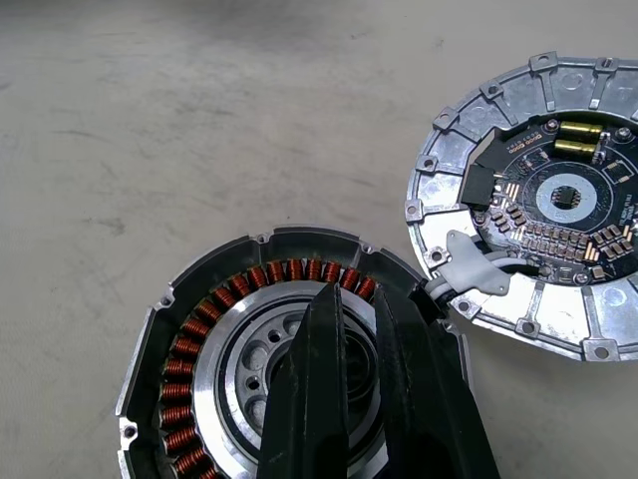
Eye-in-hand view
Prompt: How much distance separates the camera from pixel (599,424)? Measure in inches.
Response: 4.0

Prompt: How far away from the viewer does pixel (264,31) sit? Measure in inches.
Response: 7.4

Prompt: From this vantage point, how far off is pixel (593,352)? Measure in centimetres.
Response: 8.0

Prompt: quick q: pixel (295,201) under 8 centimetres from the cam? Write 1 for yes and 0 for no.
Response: 0

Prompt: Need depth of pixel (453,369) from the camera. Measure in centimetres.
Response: 6.8

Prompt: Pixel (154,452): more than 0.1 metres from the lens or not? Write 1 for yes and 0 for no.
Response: 0

